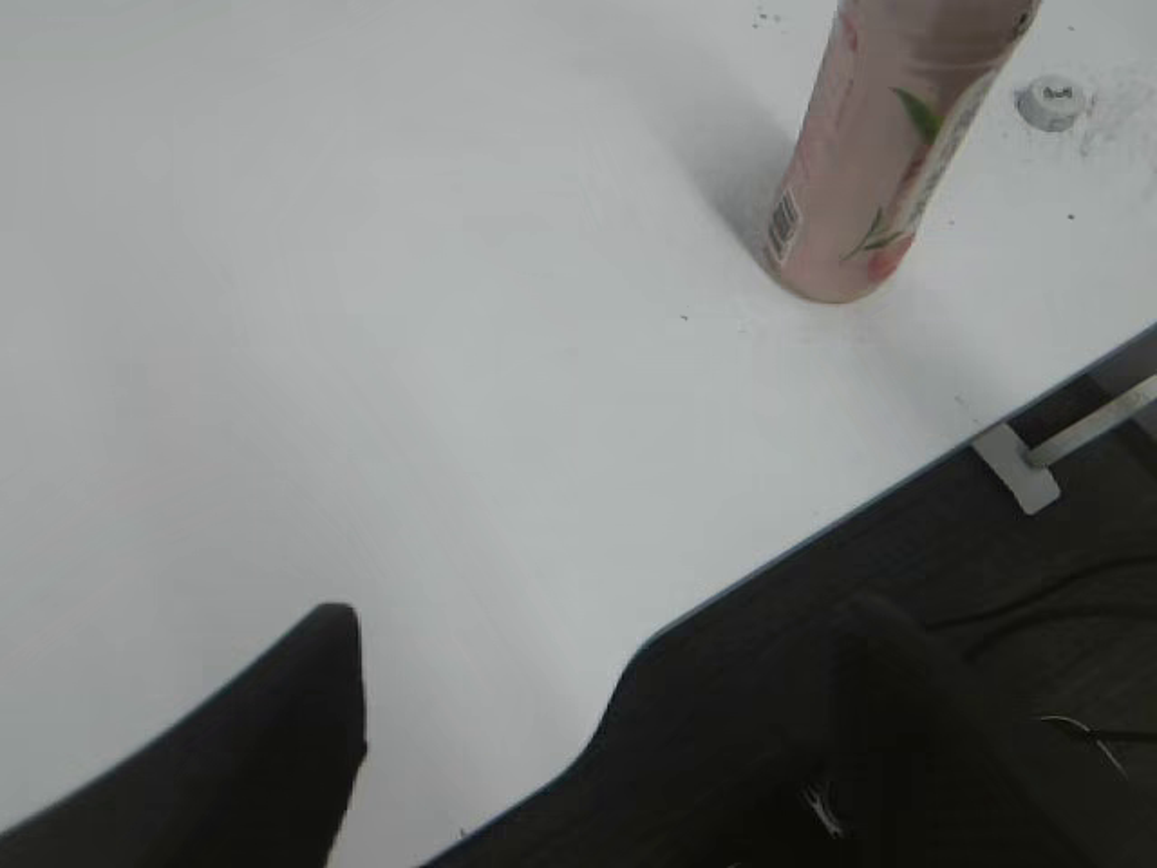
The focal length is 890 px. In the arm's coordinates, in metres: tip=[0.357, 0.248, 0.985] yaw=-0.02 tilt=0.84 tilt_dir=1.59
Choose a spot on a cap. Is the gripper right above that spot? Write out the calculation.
Cap: at (1053, 102)
Going straight down, the gripper lands at: (617, 834)
Error right in the picture: about 0.215 m
Error up in the picture: about 0.308 m
Picture right, in the arm's axes = (cos(yaw), sin(yaw)) = (cos(-0.02), sin(-0.02)) = (1.000, -0.020)
Picture up, in the arm's axes = (-sin(yaw), cos(yaw)) = (0.020, 1.000)
Move = error right * picture right + error up * picture up = 0.215 * (1.000, -0.020) + 0.308 * (0.020, 1.000) = (0.221, 0.304) m
Goal = tip + move = (0.357, 0.248) + (0.221, 0.304) = (0.578, 0.552) m
Length of the move = sqrt(0.221^2 + 0.304^2) = 0.376 m
Lined up (within 0.02 m)? 0.376 >= 0.02, so no
